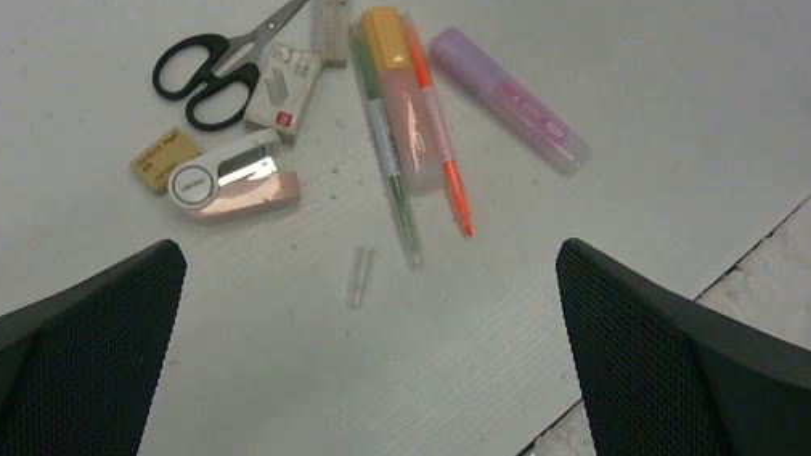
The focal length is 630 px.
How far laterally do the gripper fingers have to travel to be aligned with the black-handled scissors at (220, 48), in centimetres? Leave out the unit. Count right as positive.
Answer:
-9.4
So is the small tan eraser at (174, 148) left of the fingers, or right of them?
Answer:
left
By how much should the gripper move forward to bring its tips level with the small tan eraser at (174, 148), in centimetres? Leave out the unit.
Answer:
16.0
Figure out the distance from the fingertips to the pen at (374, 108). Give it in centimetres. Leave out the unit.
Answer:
23.4
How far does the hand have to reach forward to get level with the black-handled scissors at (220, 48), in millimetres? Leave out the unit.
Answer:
223
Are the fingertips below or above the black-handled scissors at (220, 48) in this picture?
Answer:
below
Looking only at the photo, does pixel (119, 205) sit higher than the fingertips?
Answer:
yes
